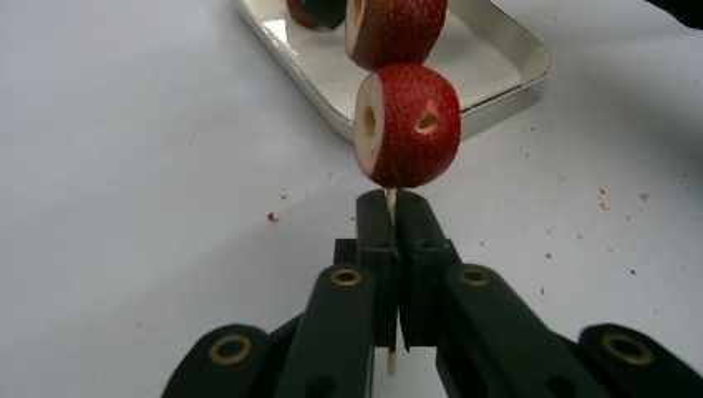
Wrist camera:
> What is the Euclidean distance between the spot at (20, 300) and the thin wooden skewer at (390, 198)? Roughly is fine. Spell it out.
eleven centimetres
> How far away from the viewer does the spot at (19, 335) sit? Roughly is fine. Spell it out.
ten centimetres
> The spot at (19, 335) to the spot at (446, 131), how far? Roughly is fine. Spell it out.
thirteen centimetres
> How far back from the lens is the thin wooden skewer at (390, 198)? Roughly is fine. Spell it out.
nine centimetres
> What's the depth of the spot at (511, 191) in this frame? Roughly is fine. Spell it out.
seventeen centimetres
> Measure the spot at (511, 191) to the spot at (461, 213), straight line. Roughly is fine. Spell it out.
three centimetres
> Which is closer: the spot at (168, 262), the spot at (446, 131)?
the spot at (446, 131)
